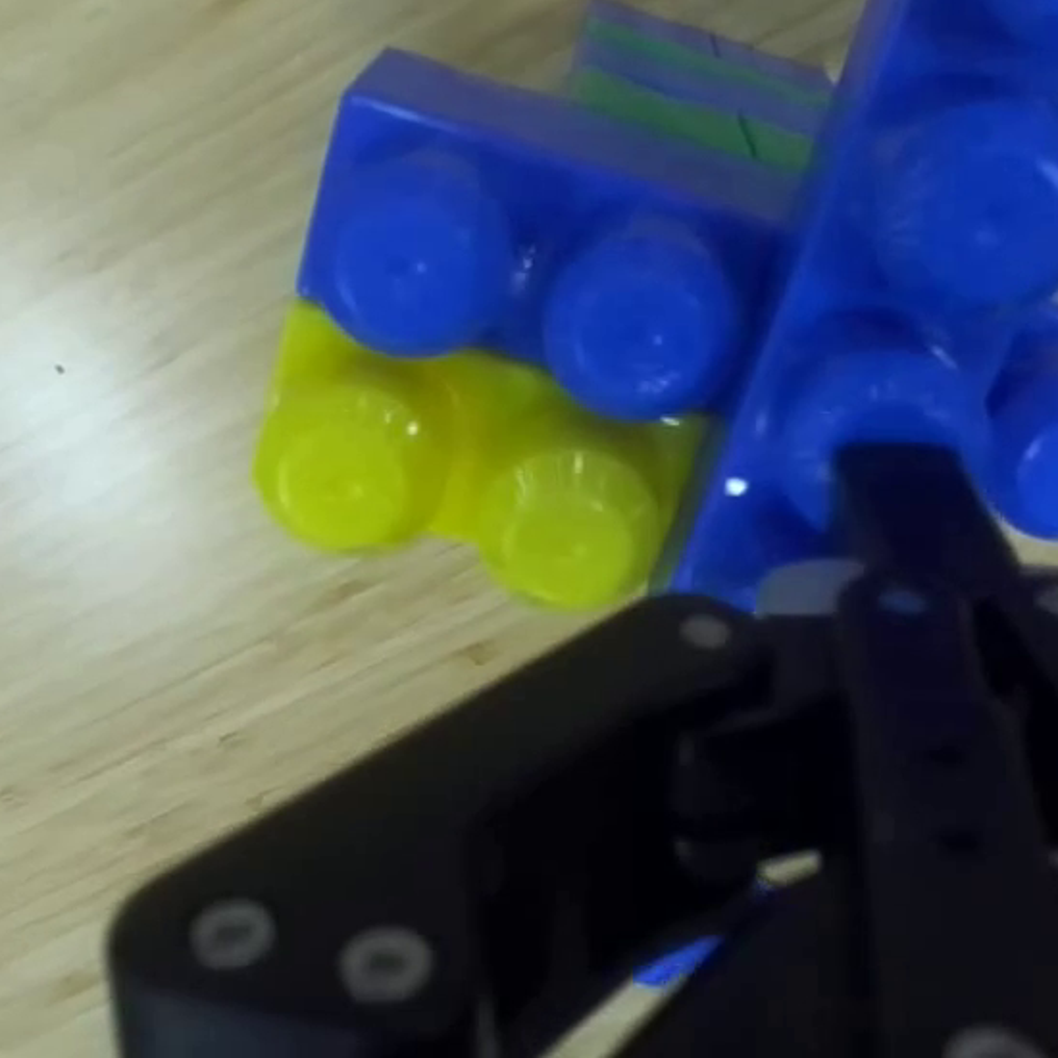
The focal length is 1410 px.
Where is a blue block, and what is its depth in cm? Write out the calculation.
Location: (549, 237)
Opposite edges: (321, 181), (761, 307)
Size in the image = sqrt((761 - 321)^2 + (307 - 181)^2) = 458 px
Real size: about 5.8 cm
Depth = focal length * real size / size in the image = 1410 * 5.8 / 458 = 17.9 cm
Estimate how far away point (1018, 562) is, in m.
0.14
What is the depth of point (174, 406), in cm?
39.2
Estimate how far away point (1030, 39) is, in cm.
16.0
